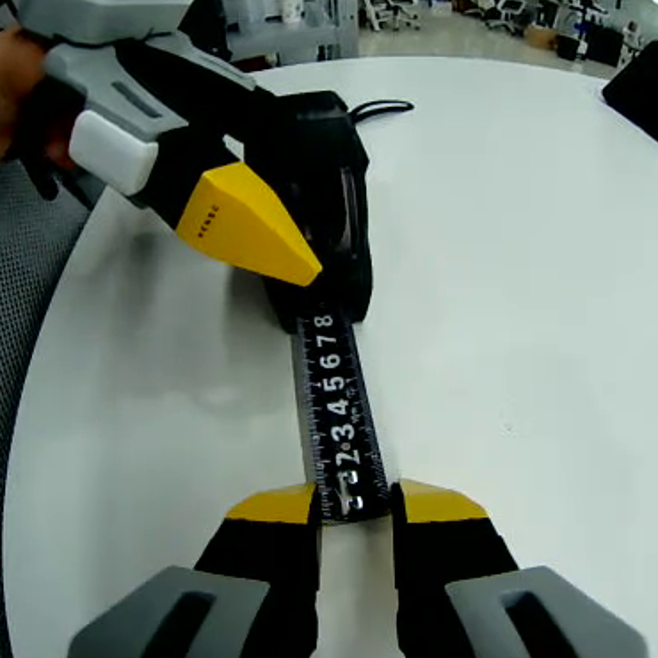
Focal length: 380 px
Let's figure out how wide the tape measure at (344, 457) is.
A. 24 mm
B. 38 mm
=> A
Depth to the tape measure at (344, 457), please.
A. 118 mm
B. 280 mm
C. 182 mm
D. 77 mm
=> A
